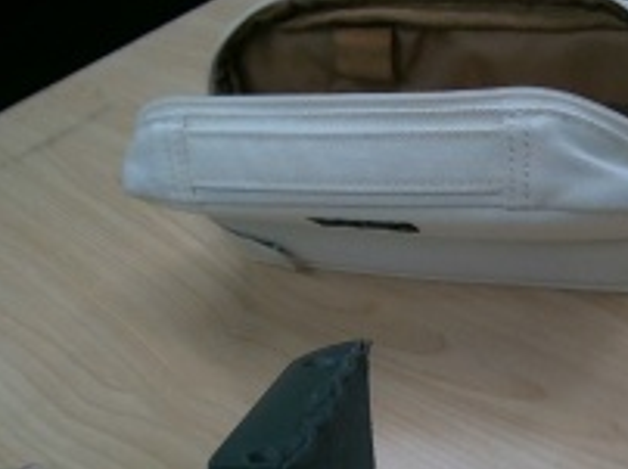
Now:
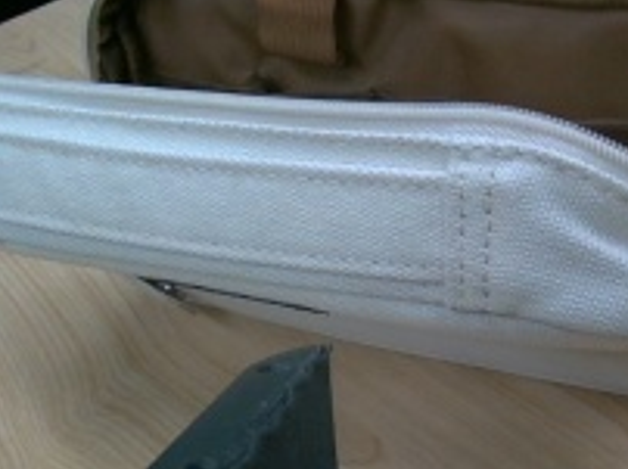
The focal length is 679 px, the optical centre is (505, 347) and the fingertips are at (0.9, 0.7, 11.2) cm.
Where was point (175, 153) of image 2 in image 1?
[335, 131]
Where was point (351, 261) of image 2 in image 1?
[446, 184]
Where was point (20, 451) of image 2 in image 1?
[182, 372]
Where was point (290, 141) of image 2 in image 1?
[407, 117]
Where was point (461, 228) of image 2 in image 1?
[511, 157]
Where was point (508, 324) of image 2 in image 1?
[538, 215]
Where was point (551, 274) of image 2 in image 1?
[565, 178]
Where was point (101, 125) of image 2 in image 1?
[282, 120]
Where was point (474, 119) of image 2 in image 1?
[514, 95]
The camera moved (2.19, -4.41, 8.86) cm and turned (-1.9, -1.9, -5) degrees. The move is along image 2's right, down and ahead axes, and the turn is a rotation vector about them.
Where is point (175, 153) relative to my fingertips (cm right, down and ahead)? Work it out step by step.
Match in image 1: (335, 131)
Lens distortion: small
Without the rotation = (335, 131) rotated by (1.9, 1.9, 5) degrees = (377, 94)
Parallax in x = 377 - 175 = 202 px
Pixels from centre = 377 - 505 = -128 px
Depth = (focal length * move right - pixels from centre * move ahead) / parallax = (679 * 2.19 - (-128) * 8.86) / 202 = (1487.01 - (-1134.08)) / 202 = 2621.09 / 202 = 13.0 cm
Right of the camera = (x - centre x) * depth / focal length = (175 - 505) * 13.0 / 679 = -6.3 cm
Down from the camera = (y - centre y) * depth / focal length = (153 - 347) * 13.0 / 679 = -3.7 cm
Offset = (right, down, depth) - fingertips = (-6.3, -3.7, 13.0) - (0.9, 0.7, 11.2) = (-7.2, -4.4, 1.8) cm
If I closed now, would that point be between the fingertips? no
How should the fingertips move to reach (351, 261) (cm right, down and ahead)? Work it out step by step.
Match in image 1: (446, 184)
Lens distortion: small
Without the rotation = (446, 184) rotated by (1.9, 1.9, 5) degrees = (484, 157)
Parallax in x = 484 - 351 = 133 px
Pixels from centre = 484 - 505 = -21 px
Depth = (focal length * move right - pixels from centre * move ahead) / parallax = (679 * 2.19 - (-21) * 8.86) / 133 = (1487.01 - (-186.06)) / 133 = 1673.07 / 133 = 12.6 cm
Right of the camera = (x - centre x) * depth / focal length = (351 - 505) * 12.6 / 679 = -2.9 cm
Down from the camera = (y - centre y) * depth / focal length = (261 - 347) * 12.6 / 679 = -1.6 cm
Offset = (right, down, depth) - fingertips = (-2.9, -1.6, 12.6) - (0.9, 0.7, 11.2) = (-3.8, -2.3, 1.4) cm
If I closed now, would that point be between the fingertips? no
